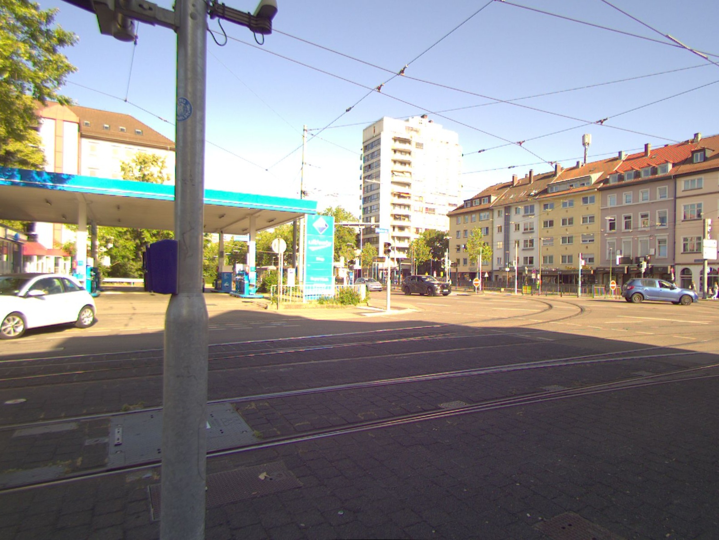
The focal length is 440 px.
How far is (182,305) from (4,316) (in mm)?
7804

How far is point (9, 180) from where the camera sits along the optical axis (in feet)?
60.1

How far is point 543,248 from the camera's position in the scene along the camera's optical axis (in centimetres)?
7015

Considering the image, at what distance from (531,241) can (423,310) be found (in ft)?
200

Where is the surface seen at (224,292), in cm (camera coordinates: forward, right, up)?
(2698, -809, -129)

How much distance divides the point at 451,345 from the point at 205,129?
7410 millimetres

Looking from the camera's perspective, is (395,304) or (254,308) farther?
(395,304)

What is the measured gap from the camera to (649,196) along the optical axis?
55.6 m

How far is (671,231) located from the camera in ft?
175

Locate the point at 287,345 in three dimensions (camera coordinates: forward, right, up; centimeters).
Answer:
(846, -136, -138)

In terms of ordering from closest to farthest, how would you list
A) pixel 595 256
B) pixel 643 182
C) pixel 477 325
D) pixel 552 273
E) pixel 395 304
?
pixel 477 325 < pixel 395 304 < pixel 643 182 < pixel 595 256 < pixel 552 273

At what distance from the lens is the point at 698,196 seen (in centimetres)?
5077

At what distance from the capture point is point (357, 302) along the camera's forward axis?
66.7 feet

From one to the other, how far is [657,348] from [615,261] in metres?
58.6

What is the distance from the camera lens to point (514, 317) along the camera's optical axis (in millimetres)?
14387

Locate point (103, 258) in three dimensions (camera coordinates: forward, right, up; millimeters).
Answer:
(56129, -31581, 1326)

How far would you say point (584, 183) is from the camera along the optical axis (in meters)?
63.7

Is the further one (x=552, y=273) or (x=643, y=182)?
(x=552, y=273)

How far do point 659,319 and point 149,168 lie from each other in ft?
171

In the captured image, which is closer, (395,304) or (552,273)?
(395,304)

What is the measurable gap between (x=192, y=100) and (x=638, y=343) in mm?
9894

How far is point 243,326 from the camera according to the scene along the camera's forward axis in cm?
1167

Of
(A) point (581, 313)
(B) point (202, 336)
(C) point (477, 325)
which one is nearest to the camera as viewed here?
(B) point (202, 336)
